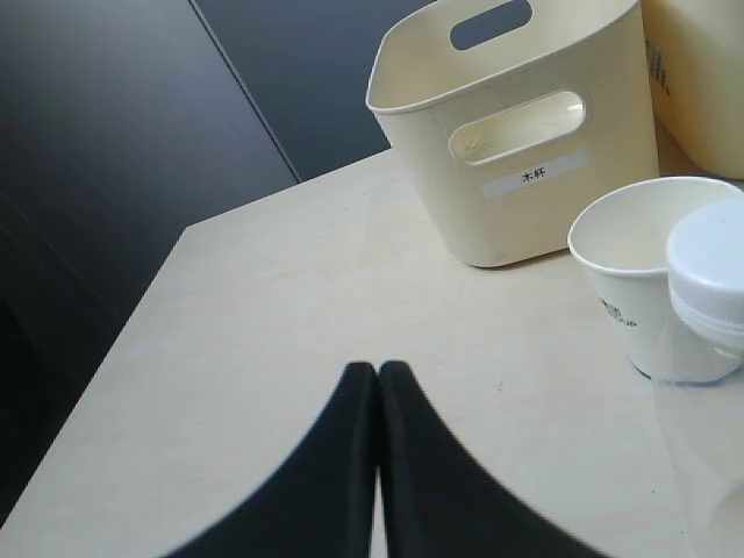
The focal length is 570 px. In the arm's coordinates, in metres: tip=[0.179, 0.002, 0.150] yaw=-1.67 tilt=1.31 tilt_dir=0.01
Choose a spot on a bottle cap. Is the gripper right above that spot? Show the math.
Bottle cap: pixel (712, 273)
Where the gripper would land: below the image
Gap right in the image ≈ 0.090 m
Gap up in the image ≈ 0.062 m
Image right, in the arm's axes = (cos(yaw), sin(yaw)) = (cos(-1.67), sin(-1.67)) = (-0.099, -0.995)
Image up, in the arm's axes = (-sin(yaw), cos(yaw)) = (0.995, -0.099)
Move = gap right · image right + gap up · image up = 0.090 · (-0.099, -0.995) + 0.062 · (0.995, -0.099) = (0.053, -0.096) m
Goal = tip + move = (0.179, 0.002) + (0.053, -0.096) = (0.232, -0.094) m
Length of the move = √(0.053² + (-0.096)²) = 0.110 m
Lined up (within 0.02 m)? 0.110 ≥ 0.02, so no
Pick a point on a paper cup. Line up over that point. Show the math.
Paper cup: pixel (634, 250)
Where the gripper would land: below the image
Gap right in the image ≈ 0.096 m
Gap up in the image ≈ 0.174 m
Image right, in the arm's axes = (cos(yaw), sin(yaw)) = (cos(-1.67), sin(-1.67)) = (-0.099, -0.995)
Image up, in the arm's axes = (-sin(yaw), cos(yaw)) = (0.995, -0.099)
Move = gap right · image right + gap up · image up = 0.096 · (-0.099, -0.995) + 0.174 · (0.995, -0.099) = (0.164, -0.113) m
Goal = tip + move = (0.179, 0.002) + (0.164, -0.113) = (0.343, -0.111) m
Length of the move = √(0.164² + (-0.113)²) = 0.199 m
Lined up to begin with (within 0.02 m)? 0.199 ≥ 0.02, so no
